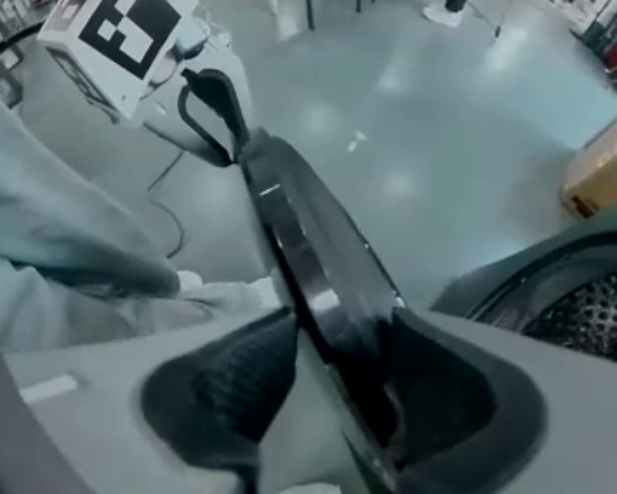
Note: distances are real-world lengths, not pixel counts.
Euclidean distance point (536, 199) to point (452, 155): 44.5 cm
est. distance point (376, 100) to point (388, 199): 49.8 cm
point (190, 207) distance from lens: 87.2 cm
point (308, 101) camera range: 99.1 cm
